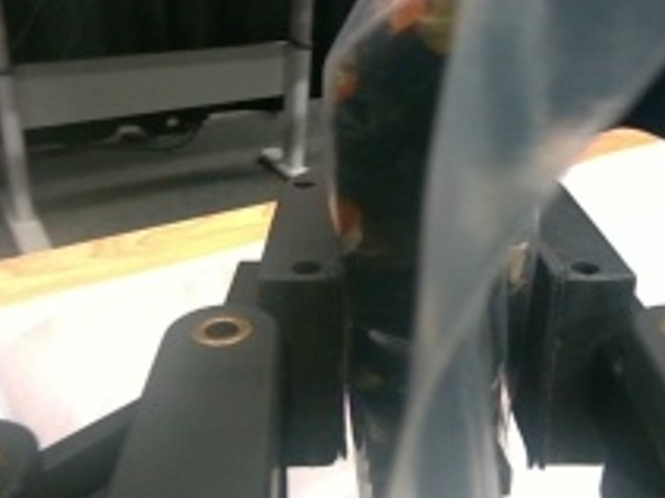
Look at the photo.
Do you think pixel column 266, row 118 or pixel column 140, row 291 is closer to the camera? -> pixel column 140, row 291
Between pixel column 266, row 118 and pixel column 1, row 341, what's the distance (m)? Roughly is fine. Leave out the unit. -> 2.17
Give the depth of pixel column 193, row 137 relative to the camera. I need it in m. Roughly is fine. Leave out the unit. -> 2.22
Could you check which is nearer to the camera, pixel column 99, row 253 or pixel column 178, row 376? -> pixel column 178, row 376
